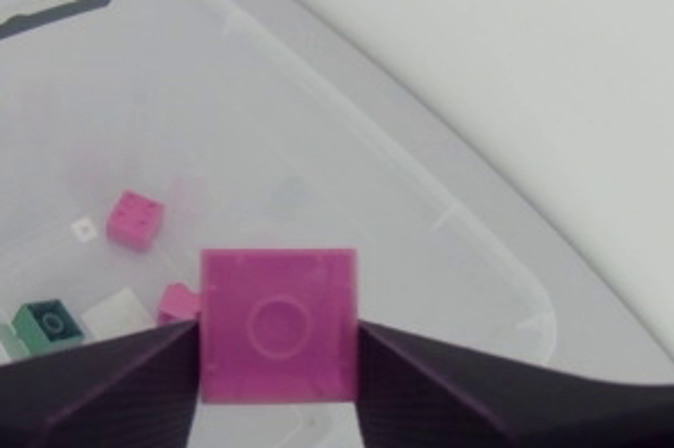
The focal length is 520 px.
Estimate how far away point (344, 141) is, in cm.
22.8
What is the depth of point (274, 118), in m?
0.252
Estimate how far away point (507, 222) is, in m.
0.466
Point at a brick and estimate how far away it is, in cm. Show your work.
Location: (274, 324)
Edges: (279, 250), (279, 401)
Apparent span = 401 − 250 = 151 px
True span ≈ 3.0 cm
Distance = focal length × true span ÷ apparent span = 520 × 3.0 ÷ 151 = 10.3 cm
